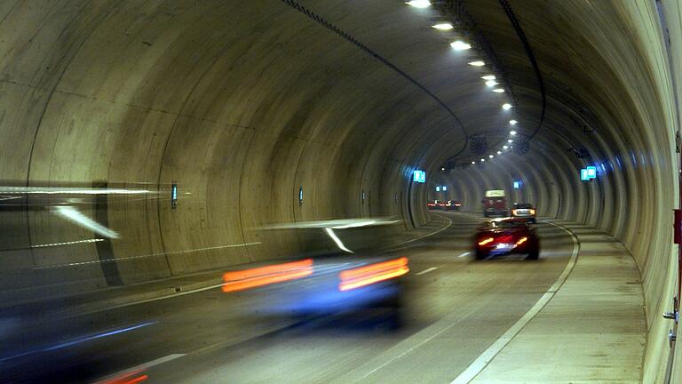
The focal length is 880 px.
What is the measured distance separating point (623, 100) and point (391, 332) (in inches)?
368

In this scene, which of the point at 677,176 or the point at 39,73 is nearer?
the point at 677,176

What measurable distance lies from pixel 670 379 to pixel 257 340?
723 cm

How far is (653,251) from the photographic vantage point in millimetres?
18406

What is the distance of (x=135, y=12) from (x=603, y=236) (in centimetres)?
3187

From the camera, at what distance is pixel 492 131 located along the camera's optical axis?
54.6 meters

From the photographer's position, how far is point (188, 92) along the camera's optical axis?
2034 cm

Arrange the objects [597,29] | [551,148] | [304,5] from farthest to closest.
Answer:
[551,148] → [304,5] → [597,29]

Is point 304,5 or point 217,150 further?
point 217,150

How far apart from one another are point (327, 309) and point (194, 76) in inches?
258

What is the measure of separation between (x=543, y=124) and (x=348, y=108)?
1686cm

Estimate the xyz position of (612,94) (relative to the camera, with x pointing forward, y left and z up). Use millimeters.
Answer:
(21000, -6487, 2325)

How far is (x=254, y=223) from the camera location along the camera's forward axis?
27.9 meters

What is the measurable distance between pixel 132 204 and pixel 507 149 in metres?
49.3

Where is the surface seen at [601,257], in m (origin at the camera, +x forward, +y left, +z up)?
(28.41, -8.43, -2.11)

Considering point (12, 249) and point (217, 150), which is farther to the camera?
point (217, 150)

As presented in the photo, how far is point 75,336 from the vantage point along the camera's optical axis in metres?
13.0

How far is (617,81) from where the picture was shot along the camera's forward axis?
18.0m

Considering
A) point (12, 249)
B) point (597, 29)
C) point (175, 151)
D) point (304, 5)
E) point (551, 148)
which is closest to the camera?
point (12, 249)

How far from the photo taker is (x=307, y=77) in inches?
977

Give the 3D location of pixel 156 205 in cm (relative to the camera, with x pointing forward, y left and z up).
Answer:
(2178, 457, -34)

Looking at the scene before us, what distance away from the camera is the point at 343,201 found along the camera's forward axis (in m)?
38.8

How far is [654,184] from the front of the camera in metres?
21.6
